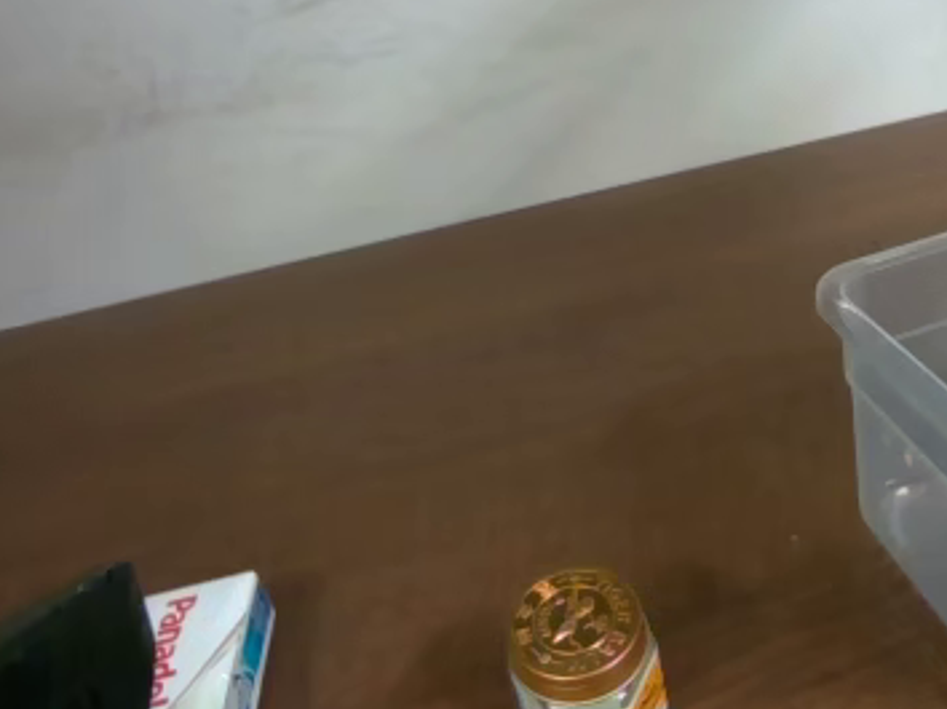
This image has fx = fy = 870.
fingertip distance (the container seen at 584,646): 154 mm
